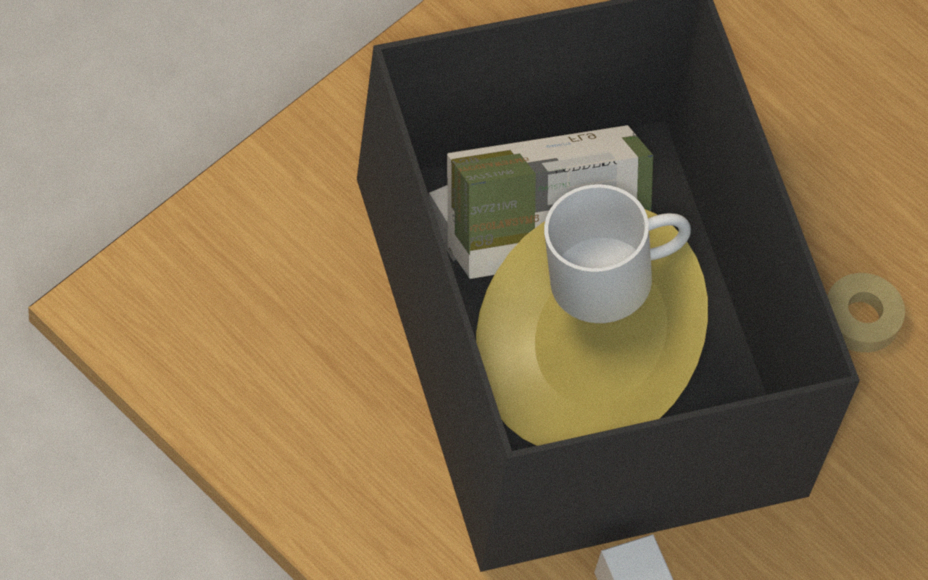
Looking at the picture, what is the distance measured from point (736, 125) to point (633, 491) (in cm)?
33.7

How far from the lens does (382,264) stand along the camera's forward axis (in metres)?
2.863

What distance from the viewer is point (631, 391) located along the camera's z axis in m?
2.708

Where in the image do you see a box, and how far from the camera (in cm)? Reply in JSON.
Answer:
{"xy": [530, 187], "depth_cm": 276.0}

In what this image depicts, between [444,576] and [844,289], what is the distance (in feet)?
1.504

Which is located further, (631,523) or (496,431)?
(631,523)

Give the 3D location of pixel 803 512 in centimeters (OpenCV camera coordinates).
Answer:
(29.5, 19.4, 278.2)

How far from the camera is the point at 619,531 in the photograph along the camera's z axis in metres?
2.734

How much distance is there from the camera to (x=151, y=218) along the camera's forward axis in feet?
9.395

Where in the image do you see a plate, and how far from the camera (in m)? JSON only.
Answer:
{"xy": [585, 360], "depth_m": 2.740}

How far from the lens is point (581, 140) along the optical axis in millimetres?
2810

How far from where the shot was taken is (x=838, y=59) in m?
3.018

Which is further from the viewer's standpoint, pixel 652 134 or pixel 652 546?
pixel 652 134

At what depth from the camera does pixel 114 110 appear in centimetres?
391.0

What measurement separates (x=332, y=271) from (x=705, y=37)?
1.283 ft

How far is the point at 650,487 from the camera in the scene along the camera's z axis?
2.670m

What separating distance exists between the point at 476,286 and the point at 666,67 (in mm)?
261

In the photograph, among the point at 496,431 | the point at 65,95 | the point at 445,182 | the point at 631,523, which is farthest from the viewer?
the point at 65,95

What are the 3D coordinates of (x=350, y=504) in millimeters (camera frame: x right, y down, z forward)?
(-97, 184, 2745)
